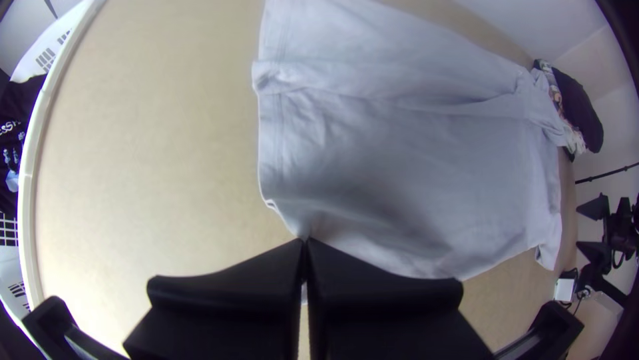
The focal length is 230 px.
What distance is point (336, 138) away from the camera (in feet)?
0.60

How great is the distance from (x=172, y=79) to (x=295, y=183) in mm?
149

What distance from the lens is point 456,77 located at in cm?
22.8

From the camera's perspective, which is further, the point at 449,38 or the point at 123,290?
the point at 449,38

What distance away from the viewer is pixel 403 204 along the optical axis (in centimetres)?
18.4

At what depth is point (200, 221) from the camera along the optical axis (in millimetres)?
157

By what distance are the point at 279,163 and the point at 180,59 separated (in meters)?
0.15

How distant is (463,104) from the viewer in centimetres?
21.2

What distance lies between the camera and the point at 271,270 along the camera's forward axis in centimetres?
6.3

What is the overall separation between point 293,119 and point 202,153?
0.08m

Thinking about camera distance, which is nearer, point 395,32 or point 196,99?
point 196,99

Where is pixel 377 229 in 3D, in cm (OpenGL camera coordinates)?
(6.0, -3.6, -17.7)

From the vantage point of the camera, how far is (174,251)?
0.492 feet

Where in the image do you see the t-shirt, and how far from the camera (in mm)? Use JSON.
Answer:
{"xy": [399, 167], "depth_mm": 190}

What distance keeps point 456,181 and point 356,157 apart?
0.12 metres

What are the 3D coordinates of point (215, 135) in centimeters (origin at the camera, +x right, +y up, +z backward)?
(-6.9, 3.8, -16.9)

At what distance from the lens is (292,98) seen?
0.594 feet

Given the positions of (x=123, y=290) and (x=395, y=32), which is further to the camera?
(x=395, y=32)
